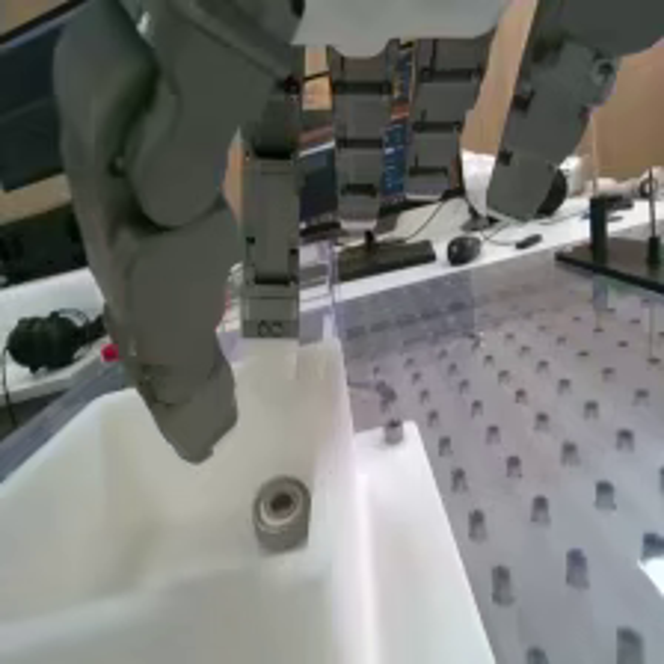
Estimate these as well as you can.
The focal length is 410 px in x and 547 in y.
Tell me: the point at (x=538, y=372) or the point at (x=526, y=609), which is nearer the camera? The point at (x=526, y=609)
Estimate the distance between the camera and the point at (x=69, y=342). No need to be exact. 87 centimeters
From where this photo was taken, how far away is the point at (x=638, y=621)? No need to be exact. 11 centimeters
